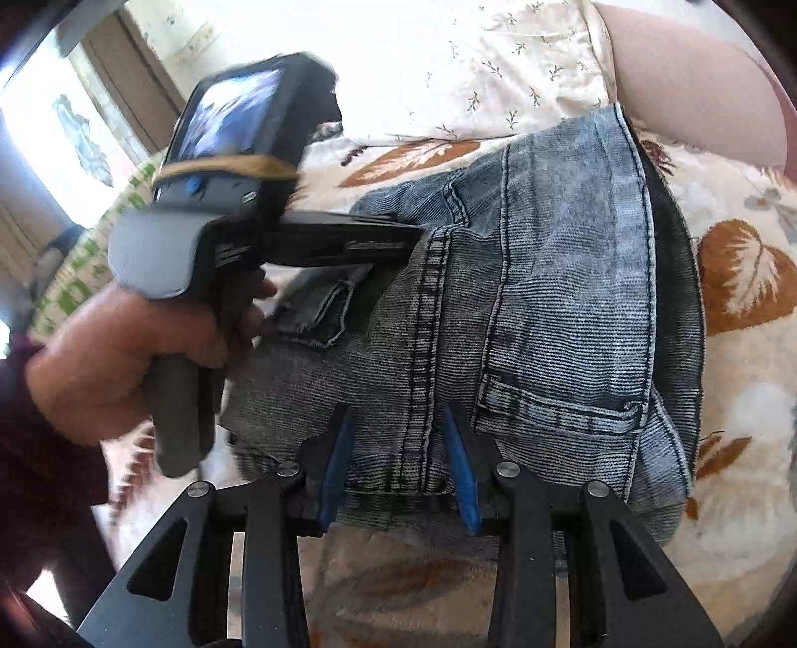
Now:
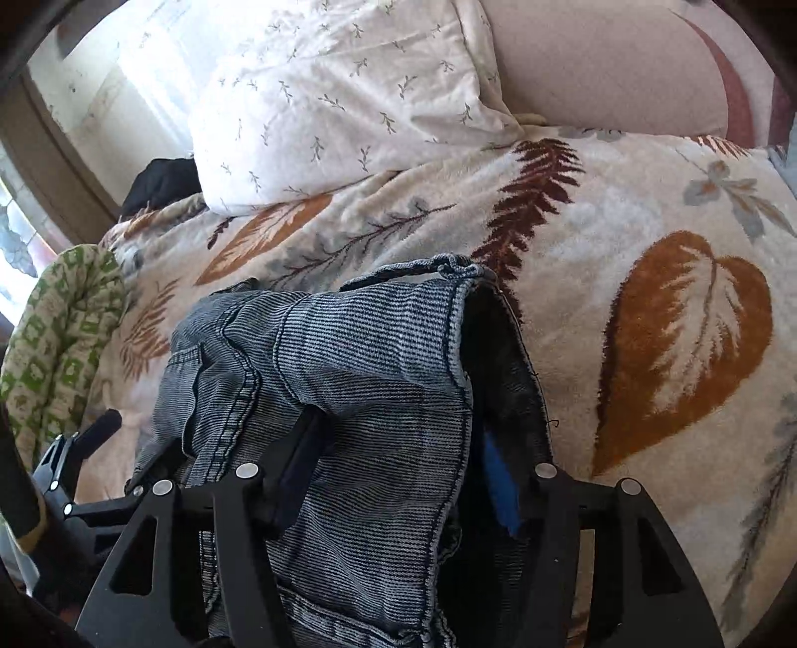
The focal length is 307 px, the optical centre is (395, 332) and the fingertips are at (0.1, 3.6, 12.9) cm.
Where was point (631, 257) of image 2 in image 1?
[708, 224]
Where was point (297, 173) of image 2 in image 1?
[452, 116]
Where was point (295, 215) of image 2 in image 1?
[444, 149]
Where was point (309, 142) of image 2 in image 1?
[468, 95]
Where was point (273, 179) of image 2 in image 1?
[429, 117]
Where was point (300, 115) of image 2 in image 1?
[463, 71]
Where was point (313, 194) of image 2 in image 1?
[460, 137]
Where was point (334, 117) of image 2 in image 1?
[491, 81]
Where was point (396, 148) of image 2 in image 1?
[537, 117]
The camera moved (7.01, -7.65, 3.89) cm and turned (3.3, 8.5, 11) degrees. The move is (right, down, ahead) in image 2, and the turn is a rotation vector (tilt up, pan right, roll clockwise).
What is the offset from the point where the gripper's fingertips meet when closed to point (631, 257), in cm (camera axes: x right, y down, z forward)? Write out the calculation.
Same point in image 1: (708, 224)
Lens distortion: too large to triangulate
Depth ≈ 12.9 cm
Right of the camera ≈ 13.1 cm
Down from the camera ≈ -4.1 cm
Offset = (right, down, depth) - fingertips = (13.1, -4.1, 12.9) - (0.1, 3.6, 12.9) = (13.0, -7.7, 0.0) cm
Between the fingers? no
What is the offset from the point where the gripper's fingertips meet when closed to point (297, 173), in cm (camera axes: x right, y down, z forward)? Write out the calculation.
Same point in image 1: (452, 116)
Lens distortion: too large to triangulate
Depth ≈ 25.5 cm
Right of the camera ≈ -9.5 cm
Down from the camera ≈ -15.3 cm
Offset = (right, down, depth) - fingertips = (-9.5, -15.3, 25.5) - (0.1, 3.6, 12.9) = (-9.6, -18.9, 12.6) cm
Between the fingers? no
